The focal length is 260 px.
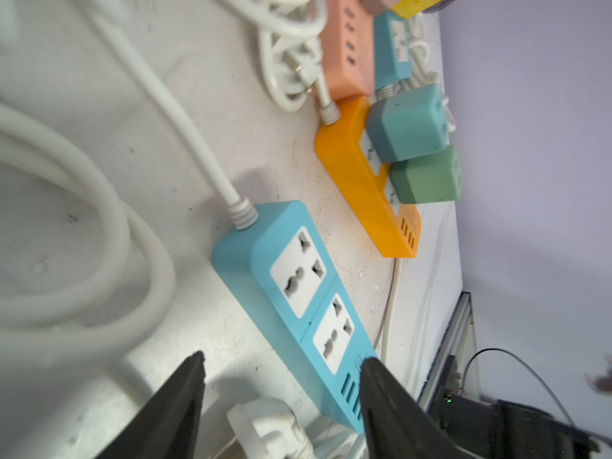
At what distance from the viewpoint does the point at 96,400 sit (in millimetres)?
93

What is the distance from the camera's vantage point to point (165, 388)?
0.239ft

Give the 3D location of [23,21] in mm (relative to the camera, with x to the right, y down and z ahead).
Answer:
(-94, -64, 77)

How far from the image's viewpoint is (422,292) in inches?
15.40

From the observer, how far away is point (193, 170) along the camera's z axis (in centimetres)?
12.3

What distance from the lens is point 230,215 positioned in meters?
0.135

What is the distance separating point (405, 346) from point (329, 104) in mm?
286

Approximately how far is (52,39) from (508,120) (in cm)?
65.4

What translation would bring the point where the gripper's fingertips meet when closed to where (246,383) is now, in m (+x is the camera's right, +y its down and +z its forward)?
(-0.027, 0.034, 0.052)

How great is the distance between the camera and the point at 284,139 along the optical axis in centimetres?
17.3

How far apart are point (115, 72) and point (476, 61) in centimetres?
63.5

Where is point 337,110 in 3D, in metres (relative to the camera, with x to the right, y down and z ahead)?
(0.023, -0.084, 0.195)

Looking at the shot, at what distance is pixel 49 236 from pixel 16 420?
57 millimetres

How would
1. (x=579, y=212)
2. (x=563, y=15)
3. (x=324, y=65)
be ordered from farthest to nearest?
(x=579, y=212)
(x=563, y=15)
(x=324, y=65)

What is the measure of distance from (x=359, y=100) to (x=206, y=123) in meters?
0.120

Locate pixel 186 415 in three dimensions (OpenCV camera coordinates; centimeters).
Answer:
(-3.7, 5.4, 7.8)

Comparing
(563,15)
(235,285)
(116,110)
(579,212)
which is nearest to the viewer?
(116,110)

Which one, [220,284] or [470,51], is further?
[470,51]

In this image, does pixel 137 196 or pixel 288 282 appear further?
pixel 288 282

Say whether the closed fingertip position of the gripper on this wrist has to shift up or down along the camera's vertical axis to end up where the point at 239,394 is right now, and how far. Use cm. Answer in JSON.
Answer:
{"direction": "down", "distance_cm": 3.8}

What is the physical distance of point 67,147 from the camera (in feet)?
0.263

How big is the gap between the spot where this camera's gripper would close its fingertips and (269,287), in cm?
3.7

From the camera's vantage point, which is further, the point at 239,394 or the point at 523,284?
the point at 523,284

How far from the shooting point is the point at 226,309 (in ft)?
0.452

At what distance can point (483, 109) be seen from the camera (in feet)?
1.750

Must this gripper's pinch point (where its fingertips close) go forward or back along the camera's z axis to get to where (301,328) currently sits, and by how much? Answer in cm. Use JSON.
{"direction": "forward", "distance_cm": 4.3}

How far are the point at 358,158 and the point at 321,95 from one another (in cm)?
5.1
